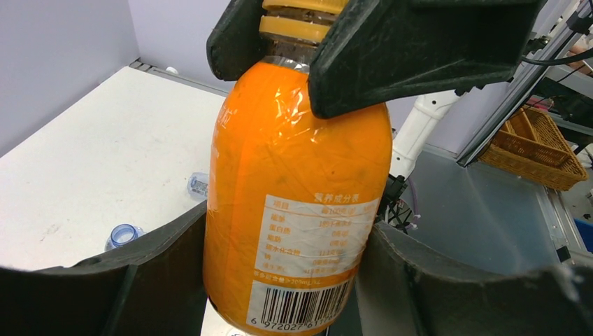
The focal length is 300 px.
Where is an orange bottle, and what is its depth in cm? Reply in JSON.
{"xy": [297, 182], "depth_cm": 8.1}
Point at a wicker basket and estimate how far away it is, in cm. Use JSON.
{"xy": [546, 150], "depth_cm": 89.4}
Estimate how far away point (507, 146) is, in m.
0.928
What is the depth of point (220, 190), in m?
0.092
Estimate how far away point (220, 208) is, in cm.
9.3
